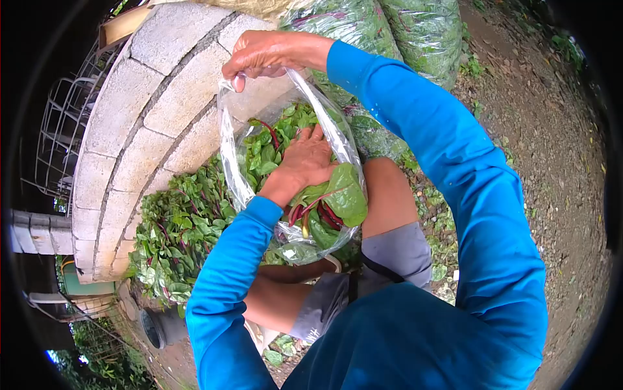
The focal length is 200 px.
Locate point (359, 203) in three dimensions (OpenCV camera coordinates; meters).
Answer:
(0.063, 0.000, 0.282)

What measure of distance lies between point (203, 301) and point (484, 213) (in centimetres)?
33.8

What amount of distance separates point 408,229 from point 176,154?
0.948 m

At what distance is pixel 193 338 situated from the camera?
182mm

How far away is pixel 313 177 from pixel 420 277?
37.7cm

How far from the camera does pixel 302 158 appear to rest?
308mm

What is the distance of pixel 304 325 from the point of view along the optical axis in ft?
1.458

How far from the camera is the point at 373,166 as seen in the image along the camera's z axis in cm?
50.1

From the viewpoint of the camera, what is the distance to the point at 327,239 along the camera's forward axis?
29.9 centimetres

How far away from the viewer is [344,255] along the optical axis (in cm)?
77.4

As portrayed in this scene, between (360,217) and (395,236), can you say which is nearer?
(360,217)

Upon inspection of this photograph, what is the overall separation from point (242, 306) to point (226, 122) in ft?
1.002

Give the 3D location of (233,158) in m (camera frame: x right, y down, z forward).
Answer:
(-0.147, -0.080, 0.325)

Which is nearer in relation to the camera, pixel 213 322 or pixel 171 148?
pixel 213 322

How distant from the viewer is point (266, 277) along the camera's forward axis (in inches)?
20.13

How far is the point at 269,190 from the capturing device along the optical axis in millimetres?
288

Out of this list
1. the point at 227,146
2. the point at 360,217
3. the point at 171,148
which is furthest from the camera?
the point at 171,148

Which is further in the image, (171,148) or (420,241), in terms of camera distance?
(171,148)

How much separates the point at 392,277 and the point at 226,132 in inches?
19.27

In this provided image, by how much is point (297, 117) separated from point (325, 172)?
6.84 inches

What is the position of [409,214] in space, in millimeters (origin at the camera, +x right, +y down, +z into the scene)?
(235, 27, 459)

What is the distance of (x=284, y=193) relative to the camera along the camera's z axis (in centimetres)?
28.4

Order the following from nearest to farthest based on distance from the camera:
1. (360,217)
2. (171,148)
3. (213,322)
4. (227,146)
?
(213,322)
(360,217)
(227,146)
(171,148)
